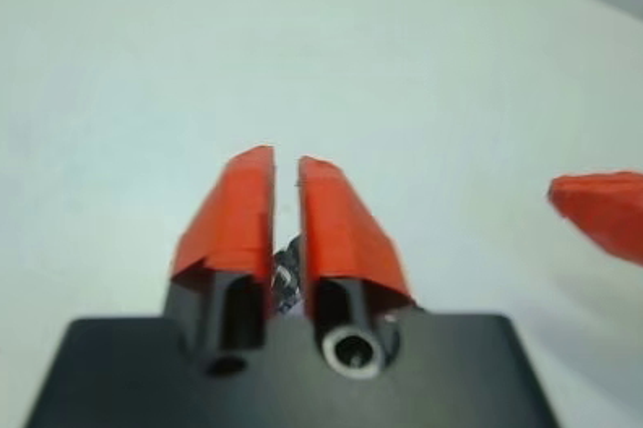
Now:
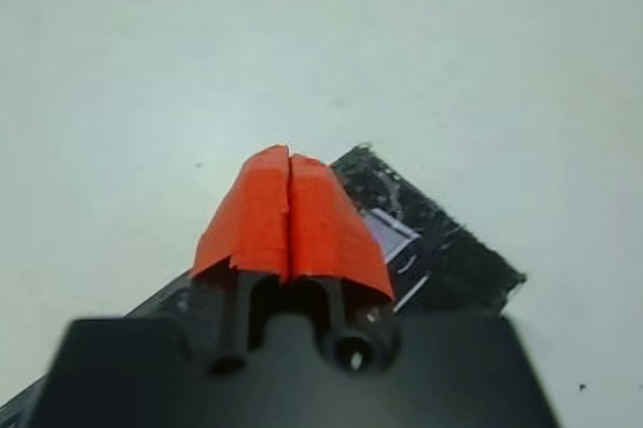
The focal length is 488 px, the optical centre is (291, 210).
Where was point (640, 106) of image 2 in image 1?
[504, 232]
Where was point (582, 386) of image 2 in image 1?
out of view
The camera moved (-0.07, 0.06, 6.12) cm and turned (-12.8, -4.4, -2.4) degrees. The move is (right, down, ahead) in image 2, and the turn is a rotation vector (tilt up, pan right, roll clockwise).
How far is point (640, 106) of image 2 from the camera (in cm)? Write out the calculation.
Match in image 1: (504, 232)
Lens distortion: small
With the camera's turn undone = (504, 232) rotated by (12.8, 4.4, 2.4) degrees = (555, 131)
Parallax in x = 555 - 640 = -85 px
Pixels from centre = 555 - 291 = 264 px
Depth = (focal length * move right - pixels from centre * move ahead) / parallax = (488 * (-0.07) - 264 * 6.12) / (-85) = (-34.16 - 1615.68) / (-85) = -1649.84 / (-85) = 19.4 cm
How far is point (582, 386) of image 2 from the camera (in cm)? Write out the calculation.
Match in image 1: out of view, so can't triangulate
Estimated depth ~ 12.2 cm
